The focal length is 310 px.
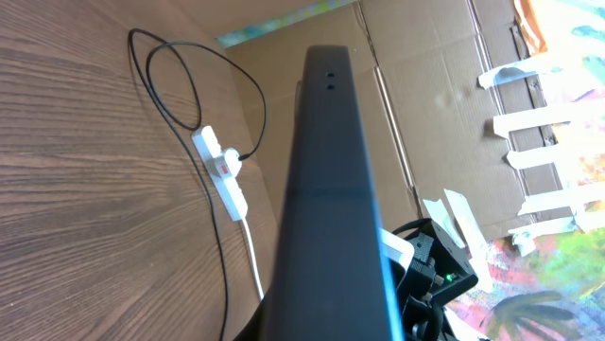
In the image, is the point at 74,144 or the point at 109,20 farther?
the point at 109,20

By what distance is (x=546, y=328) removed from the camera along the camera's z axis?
0.907 m

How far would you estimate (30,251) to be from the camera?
0.249 meters

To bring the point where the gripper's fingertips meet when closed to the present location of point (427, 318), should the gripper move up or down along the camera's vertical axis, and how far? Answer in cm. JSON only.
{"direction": "down", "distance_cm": 11.1}

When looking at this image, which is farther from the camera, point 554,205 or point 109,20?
point 554,205

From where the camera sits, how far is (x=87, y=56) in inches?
14.79

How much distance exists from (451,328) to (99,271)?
37.2cm

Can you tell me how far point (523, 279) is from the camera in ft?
2.976

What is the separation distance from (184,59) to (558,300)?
47.65 inches

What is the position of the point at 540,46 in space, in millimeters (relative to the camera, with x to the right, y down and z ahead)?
(668, -350, 856)

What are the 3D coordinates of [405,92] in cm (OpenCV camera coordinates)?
(30.3, -23.4, 91.3)

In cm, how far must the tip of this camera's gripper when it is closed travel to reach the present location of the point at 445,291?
24.0

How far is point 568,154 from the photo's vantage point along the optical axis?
0.862 m

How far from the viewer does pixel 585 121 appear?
33.50 inches

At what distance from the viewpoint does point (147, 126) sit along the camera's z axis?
1.500ft

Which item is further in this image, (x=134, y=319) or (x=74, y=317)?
(x=134, y=319)

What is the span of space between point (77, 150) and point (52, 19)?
154mm

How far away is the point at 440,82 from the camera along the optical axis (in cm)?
89.6

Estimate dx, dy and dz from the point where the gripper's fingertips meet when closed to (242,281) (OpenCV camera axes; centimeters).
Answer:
(-12.1, 18.7, 51.9)

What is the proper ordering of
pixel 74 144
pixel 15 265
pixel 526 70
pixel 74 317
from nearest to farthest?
1. pixel 15 265
2. pixel 74 317
3. pixel 74 144
4. pixel 526 70

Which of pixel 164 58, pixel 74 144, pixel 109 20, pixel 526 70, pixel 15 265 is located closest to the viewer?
pixel 15 265

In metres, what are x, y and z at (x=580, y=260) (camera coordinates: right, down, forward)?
(0.804, 0.260, 0.881)

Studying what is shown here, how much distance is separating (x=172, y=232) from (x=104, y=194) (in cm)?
12.3

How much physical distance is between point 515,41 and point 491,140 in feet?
0.938

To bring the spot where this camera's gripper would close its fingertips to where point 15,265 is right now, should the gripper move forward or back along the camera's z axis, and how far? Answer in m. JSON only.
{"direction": "forward", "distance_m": 0.141}

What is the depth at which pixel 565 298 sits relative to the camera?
0.895m
